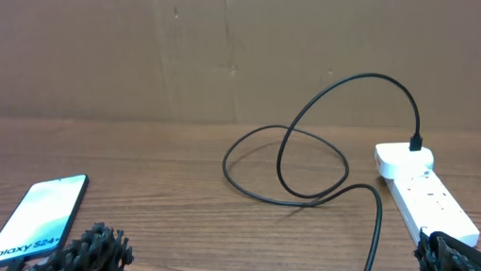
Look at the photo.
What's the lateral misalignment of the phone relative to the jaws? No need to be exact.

Left: 29 centimeters.

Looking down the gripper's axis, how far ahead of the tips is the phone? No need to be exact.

20 centimeters.

